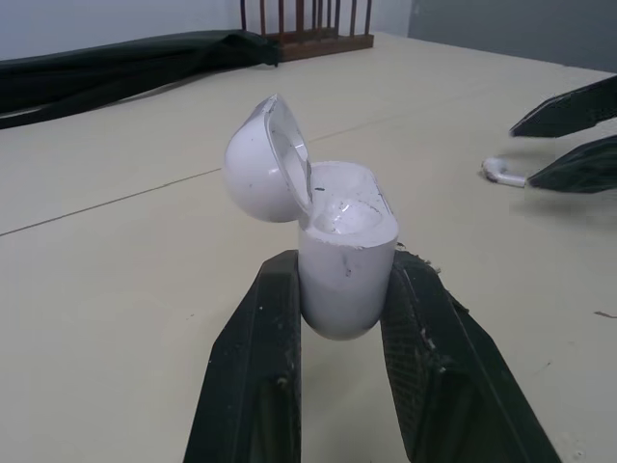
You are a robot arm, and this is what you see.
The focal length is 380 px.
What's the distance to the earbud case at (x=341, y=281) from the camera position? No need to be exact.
0.07 metres
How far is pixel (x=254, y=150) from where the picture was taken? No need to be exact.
0.07 metres
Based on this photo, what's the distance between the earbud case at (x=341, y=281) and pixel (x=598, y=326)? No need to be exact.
0.14 metres
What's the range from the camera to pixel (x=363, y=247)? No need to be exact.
0.07 metres
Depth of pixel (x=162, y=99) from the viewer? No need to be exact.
0.43 metres
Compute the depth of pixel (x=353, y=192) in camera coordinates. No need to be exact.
0.09 metres
